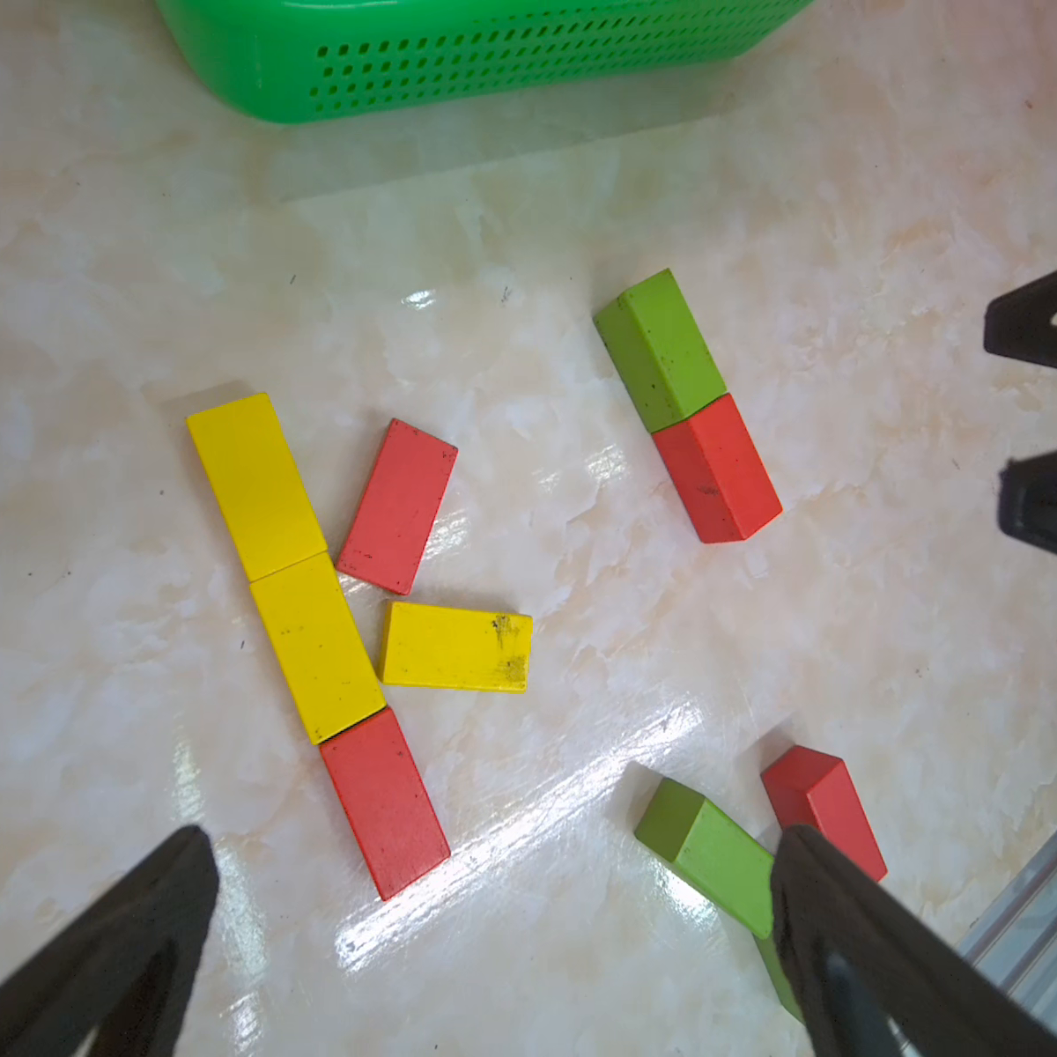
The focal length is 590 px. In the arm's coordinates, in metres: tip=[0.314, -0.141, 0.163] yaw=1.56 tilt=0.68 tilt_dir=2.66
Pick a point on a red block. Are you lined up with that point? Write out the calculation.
Red block: pixel (413, 464)
Going straight down, the gripper lands at: (376, 708)
Offset right in the picture ≈ 0.013 m
Offset up in the picture ≈ 0.088 m
Picture right, in the arm's axes = (cos(yaw), sin(yaw)) = (cos(1.56), sin(1.56)) = (0.011, 1.000)
Picture up, in the arm's axes = (-sin(yaw), cos(yaw)) = (-1.000, 0.011)
Move = offset right × picture right + offset up × picture up = 0.013 × (0.011, 1.000) + 0.088 × (-1.000, 0.011) = (-0.088, 0.014) m
Goal = tip + move = (0.314, -0.141) + (-0.088, 0.014) = (0.226, -0.127) m
Distance to move = √((-0.088)² + 0.014²) = 0.089 m
Lined up (within 0.02 m)? 0.089 ≥ 0.02, so no
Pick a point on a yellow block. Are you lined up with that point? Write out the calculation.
Yellow block: pixel (237, 438)
Going straight down, the gripper lands at: (376, 708)
Offset right in the picture ≈ -0.052 m
Offset up in the picture ≈ 0.093 m
Picture right, in the arm's axes = (cos(yaw), sin(yaw)) = (cos(1.56), sin(1.56)) = (0.011, 1.000)
Picture up, in the arm's axes = (-sin(yaw), cos(yaw)) = (-1.000, 0.011)
Move = offset right × picture right + offset up × picture up = -0.052 × (0.011, 1.000) + 0.093 × (-1.000, 0.011) = (-0.094, -0.051) m
Goal = tip + move = (0.314, -0.141) + (-0.094, -0.051) = (0.220, -0.192) m
Distance to move = √((-0.094)² + (-0.051)²) = 0.107 m
Lined up (within 0.02 m)? 0.107 ≥ 0.02, so no
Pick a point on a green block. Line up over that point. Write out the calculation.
Green block: pixel (647, 328)
Going straight down, the gripper lands at: (376, 708)
Offset right in the picture ≈ 0.115 m
Offset up in the picture ≈ 0.151 m
Picture right, in the arm's axes = (cos(yaw), sin(yaw)) = (cos(1.56), sin(1.56)) = (0.011, 1.000)
Picture up, in the arm's axes = (-sin(yaw), cos(yaw)) = (-1.000, 0.011)
Move = offset right × picture right + offset up × picture up = 0.115 × (0.011, 1.000) + 0.151 × (-1.000, 0.011) = (-0.150, 0.117) m
Goal = tip + move = (0.314, -0.141) + (-0.150, 0.117) = (0.164, -0.024) m
Distance to move = √((-0.150)² + 0.117²) = 0.190 m
Lined up before moving (within 0.02 m)? 0.190 ≥ 0.02, so no
